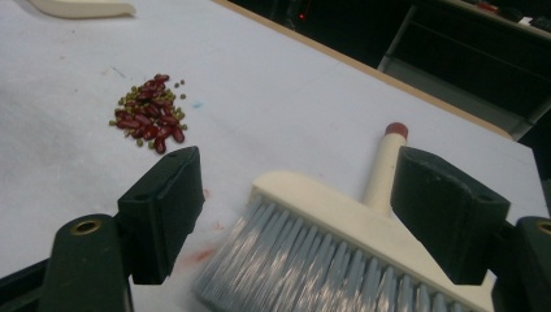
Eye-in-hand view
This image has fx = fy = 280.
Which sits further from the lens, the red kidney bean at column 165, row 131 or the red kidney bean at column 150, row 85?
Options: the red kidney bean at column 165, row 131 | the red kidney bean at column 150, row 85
the red kidney bean at column 150, row 85
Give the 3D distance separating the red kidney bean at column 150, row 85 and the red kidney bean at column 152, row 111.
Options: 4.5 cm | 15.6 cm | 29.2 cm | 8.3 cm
4.5 cm
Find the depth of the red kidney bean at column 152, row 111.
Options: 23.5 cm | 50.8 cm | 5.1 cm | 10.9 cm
23.5 cm
